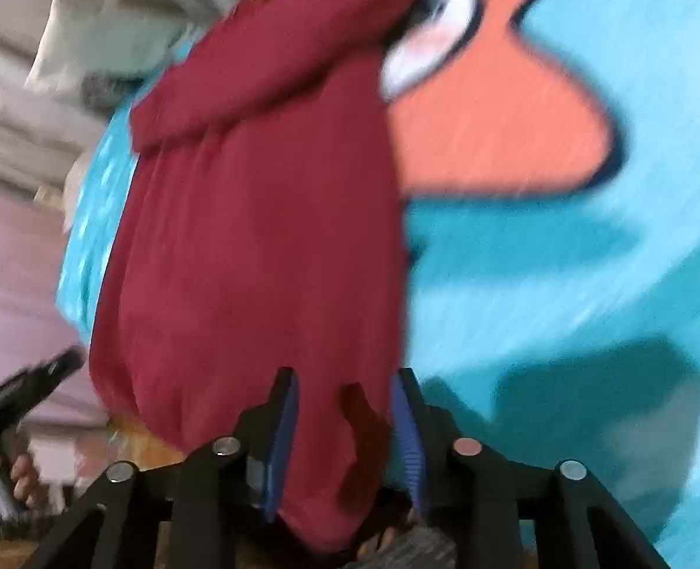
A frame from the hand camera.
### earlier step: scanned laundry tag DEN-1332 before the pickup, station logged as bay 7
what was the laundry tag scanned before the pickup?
the scanned laundry tag was DEN-1332.

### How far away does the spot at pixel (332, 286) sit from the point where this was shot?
164 millimetres

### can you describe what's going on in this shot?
a dark red piece of fabric is lying on a bright blue surface with a big orange cartoon-like shape printed on it. black gripper fingers with blue inner faces reach in from the bottom edge, and part of another dark tool shows at the left. the view is tilted and a bit blurry.

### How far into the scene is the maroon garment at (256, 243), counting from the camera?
204 millimetres

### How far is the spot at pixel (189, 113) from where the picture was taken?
277 millimetres

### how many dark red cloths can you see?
there's just one dark red cloth.

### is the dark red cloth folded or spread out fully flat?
it looks at least partly folded, with a band of fabric lying across its upper part.

